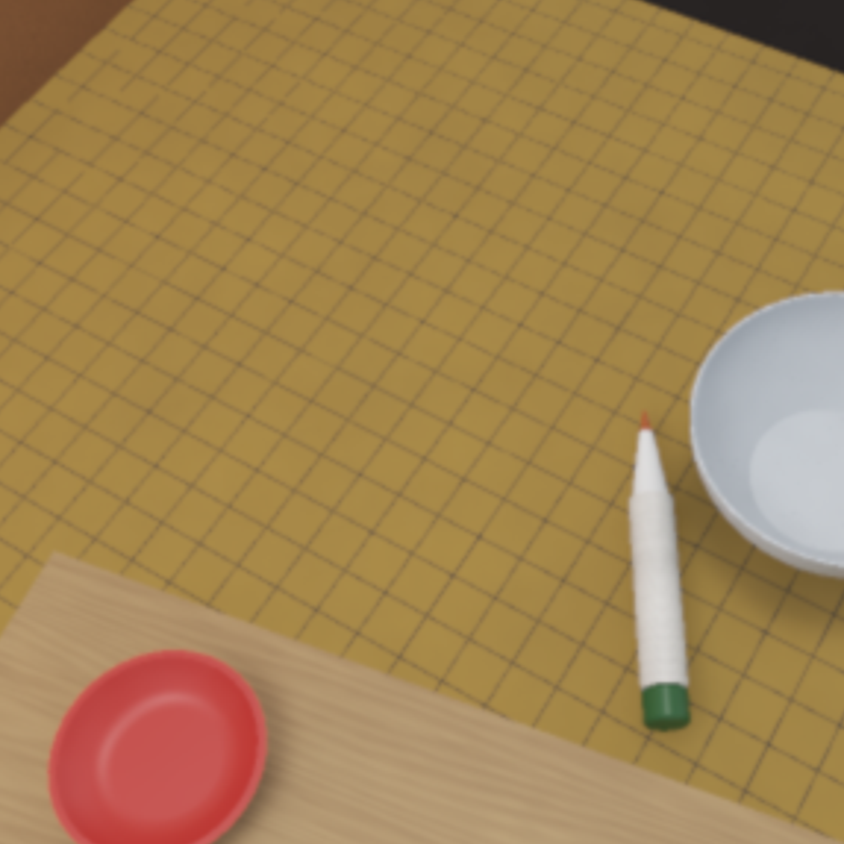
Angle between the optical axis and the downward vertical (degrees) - 32°
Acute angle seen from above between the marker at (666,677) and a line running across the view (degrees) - 88°
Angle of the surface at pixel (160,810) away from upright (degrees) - 90°
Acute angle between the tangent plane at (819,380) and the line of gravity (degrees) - 44°
